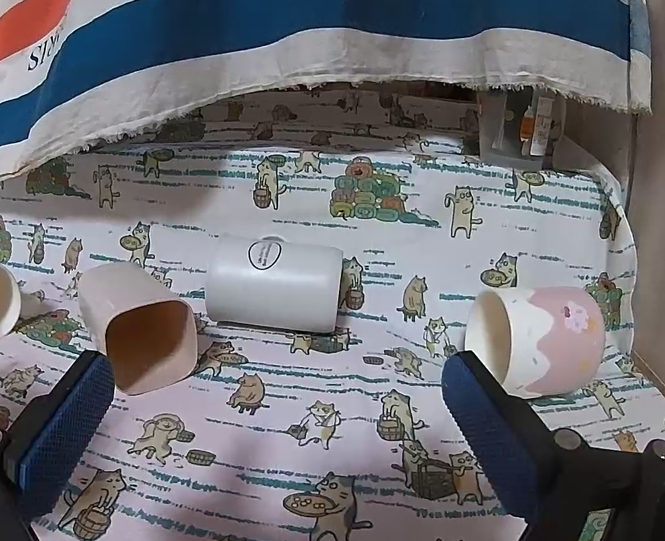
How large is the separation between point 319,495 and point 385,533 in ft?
0.137

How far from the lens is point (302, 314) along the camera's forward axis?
1.068ft

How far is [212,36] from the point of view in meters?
0.299

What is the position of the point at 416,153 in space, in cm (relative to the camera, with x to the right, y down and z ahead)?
(9.3, -12.3, 40.7)

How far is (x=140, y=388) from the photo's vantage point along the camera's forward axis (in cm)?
25.1

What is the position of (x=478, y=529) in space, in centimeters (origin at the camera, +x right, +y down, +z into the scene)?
(8.2, 13.7, 16.8)

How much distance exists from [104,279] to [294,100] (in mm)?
355

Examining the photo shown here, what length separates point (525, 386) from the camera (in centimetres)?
23.8

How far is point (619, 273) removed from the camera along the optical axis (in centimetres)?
35.9

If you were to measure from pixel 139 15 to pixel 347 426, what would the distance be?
13.70 inches

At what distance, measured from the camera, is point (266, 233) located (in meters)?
0.404

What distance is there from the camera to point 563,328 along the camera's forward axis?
0.774 ft

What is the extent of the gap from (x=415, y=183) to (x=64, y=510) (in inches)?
15.05

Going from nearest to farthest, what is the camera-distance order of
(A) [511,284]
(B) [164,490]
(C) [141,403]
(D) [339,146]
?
1. (B) [164,490]
2. (C) [141,403]
3. (A) [511,284]
4. (D) [339,146]

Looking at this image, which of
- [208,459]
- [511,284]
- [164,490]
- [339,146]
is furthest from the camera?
[339,146]

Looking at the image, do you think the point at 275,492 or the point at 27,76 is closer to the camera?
the point at 275,492

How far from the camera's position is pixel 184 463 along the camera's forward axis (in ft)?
0.648

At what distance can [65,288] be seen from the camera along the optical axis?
37.9 cm

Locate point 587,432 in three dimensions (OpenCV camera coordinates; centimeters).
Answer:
(19.0, 12.1, 23.0)

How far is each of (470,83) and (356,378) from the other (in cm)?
29.5

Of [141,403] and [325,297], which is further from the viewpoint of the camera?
[325,297]

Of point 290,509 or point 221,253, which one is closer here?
point 290,509

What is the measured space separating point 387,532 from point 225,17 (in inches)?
15.85
